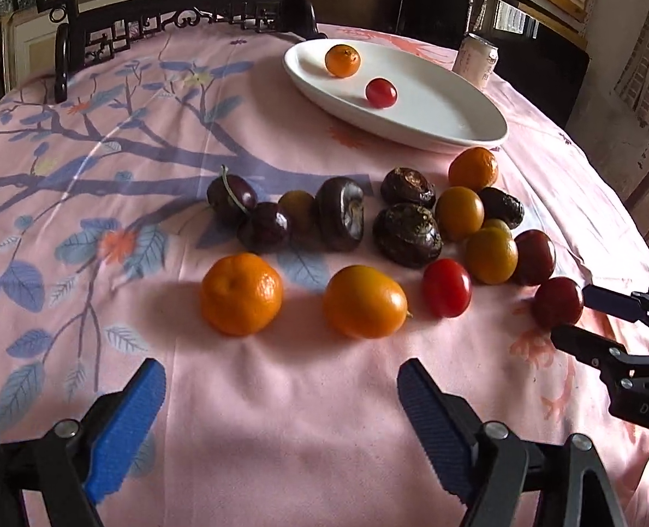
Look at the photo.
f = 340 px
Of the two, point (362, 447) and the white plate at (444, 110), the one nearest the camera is point (362, 447).
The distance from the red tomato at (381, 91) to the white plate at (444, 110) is 0.109 m.
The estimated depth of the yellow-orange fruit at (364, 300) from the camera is 0.147 m.
